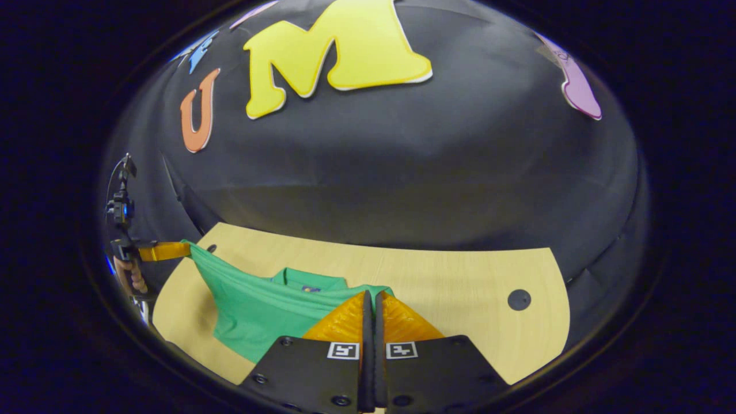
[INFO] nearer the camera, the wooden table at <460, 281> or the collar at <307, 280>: The wooden table
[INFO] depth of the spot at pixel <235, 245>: 0.462 m
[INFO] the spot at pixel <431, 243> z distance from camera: 0.372 m
